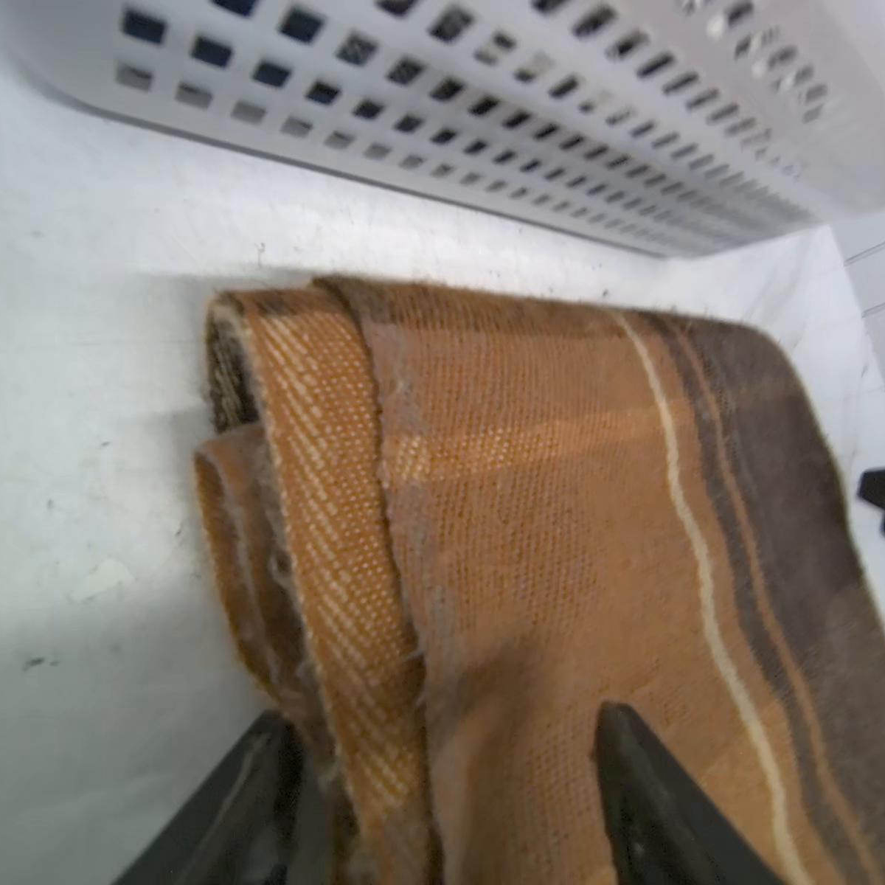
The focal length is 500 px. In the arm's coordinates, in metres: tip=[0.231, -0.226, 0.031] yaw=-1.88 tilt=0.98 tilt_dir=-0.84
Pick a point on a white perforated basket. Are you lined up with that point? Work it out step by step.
White perforated basket: at (675, 127)
Spot straight below the gripper: (420, 720)
Offset right in the picture ≈ 0.046 m
Offset up in the picture ≈ 0.127 m
Picture right, in the arm's axes = (cos(yaw), sin(yaw)) = (cos(-1.88), sin(-1.88)) = (-0.304, -0.953)
Picture up, in the arm's axes = (-sin(yaw), cos(yaw)) = (0.953, -0.304)
Move = offset right × picture right + offset up × picture up = 0.046 × (-0.304, -0.953) + 0.127 × (0.953, -0.304) = (0.107, -0.082) m
New position = tip + move = (0.231, -0.226) + (0.107, -0.082) = (0.338, -0.308) m
Length of the move = √(0.107² + (-0.082)²) = 0.135 m
Lined up (within 0.02 m)? 0.135 ≥ 0.02, so no
